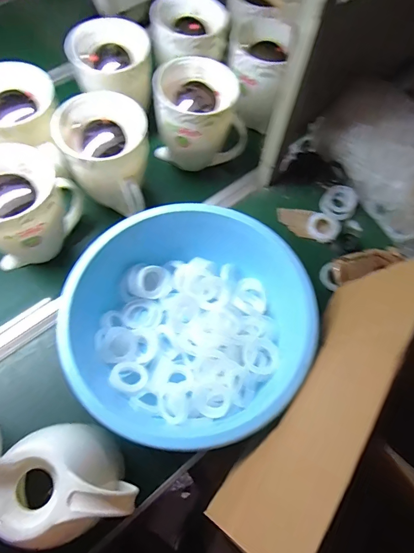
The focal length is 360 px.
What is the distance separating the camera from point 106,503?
0.416 meters

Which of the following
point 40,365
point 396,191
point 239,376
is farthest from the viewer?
point 396,191

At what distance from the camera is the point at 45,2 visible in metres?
1.100

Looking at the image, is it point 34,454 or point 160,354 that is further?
point 160,354

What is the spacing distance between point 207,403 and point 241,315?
6.15 inches

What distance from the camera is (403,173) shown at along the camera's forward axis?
710 millimetres

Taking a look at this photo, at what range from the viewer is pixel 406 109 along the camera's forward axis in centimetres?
73.3

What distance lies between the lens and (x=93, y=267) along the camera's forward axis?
1.888 ft

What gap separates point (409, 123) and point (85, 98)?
2.042 feet

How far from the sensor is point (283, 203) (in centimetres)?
89.4

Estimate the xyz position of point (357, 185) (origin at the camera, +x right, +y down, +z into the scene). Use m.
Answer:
(0.314, -0.189, 0.761)

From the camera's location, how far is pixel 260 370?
1.916 ft

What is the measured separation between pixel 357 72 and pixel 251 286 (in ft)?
2.119

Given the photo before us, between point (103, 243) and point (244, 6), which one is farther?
point (244, 6)

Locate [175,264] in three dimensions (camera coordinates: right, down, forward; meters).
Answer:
(-0.058, -0.021, 0.670)

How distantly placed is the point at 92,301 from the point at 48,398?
0.201m

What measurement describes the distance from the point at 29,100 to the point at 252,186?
474 millimetres

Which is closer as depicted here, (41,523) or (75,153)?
(41,523)

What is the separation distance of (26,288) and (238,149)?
1.743 feet

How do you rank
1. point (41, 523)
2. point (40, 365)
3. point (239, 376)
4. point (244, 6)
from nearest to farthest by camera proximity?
point (41, 523), point (239, 376), point (40, 365), point (244, 6)

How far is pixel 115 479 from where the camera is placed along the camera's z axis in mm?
511

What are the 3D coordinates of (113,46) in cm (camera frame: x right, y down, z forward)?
(-19.3, -47.6, 75.5)

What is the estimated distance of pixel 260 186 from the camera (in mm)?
811
